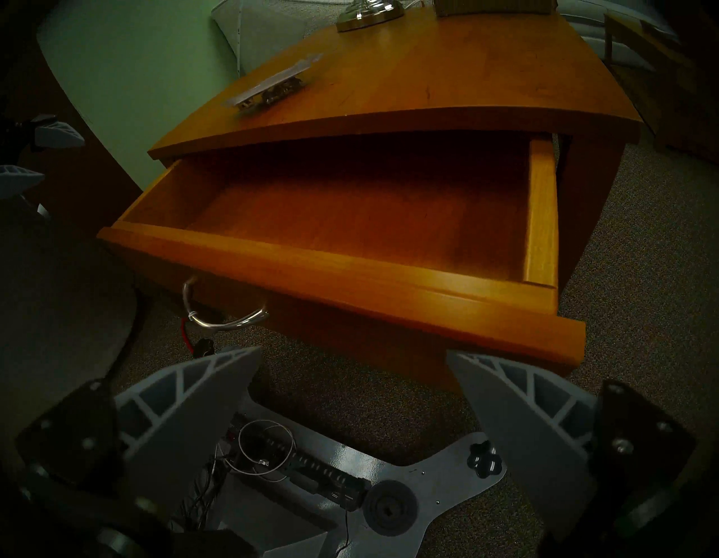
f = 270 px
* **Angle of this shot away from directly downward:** 39°
